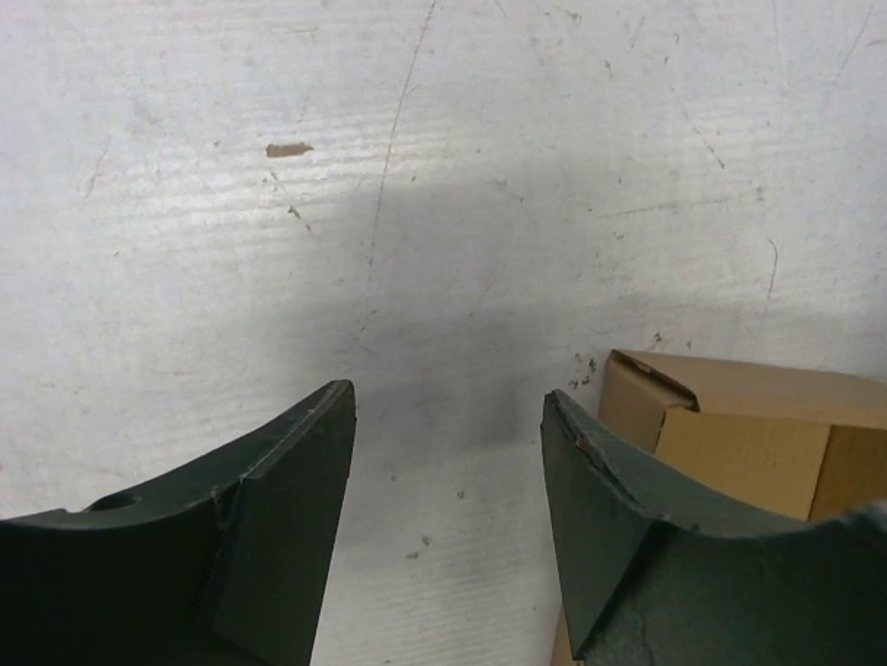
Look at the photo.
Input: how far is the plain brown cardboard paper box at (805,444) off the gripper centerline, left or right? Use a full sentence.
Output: Centering the tool tip on the plain brown cardboard paper box at (805,444) calls for a sideways translation of 12.5 cm right.
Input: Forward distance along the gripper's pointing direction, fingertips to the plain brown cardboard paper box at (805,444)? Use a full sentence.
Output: The gripper's remaining advance to be level with the plain brown cardboard paper box at (805,444) is 1.8 cm.
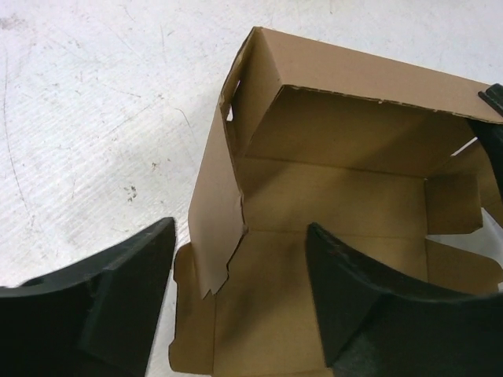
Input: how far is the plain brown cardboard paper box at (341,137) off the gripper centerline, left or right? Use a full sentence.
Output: Centering the tool tip on the plain brown cardboard paper box at (341,137) calls for a sideways translation of 6.0 cm right.
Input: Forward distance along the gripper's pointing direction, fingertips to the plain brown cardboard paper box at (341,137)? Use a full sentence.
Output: The gripper's remaining advance to be level with the plain brown cardboard paper box at (341,137) is 6.6 cm.
